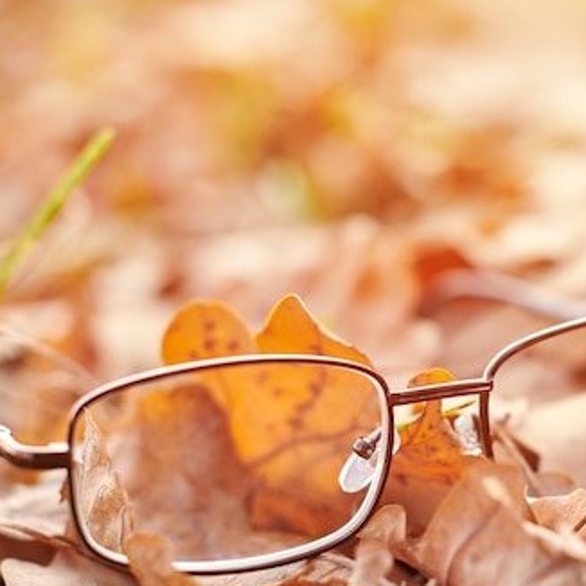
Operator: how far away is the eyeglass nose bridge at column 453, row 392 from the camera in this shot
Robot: around 11.6 inches
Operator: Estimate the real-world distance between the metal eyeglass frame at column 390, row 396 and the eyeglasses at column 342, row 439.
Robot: around 0.9 inches
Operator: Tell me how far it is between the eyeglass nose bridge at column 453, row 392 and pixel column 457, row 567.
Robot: around 1.6 inches
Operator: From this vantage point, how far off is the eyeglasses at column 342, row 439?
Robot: around 12.2 inches
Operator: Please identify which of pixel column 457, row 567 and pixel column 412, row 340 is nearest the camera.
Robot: pixel column 457, row 567
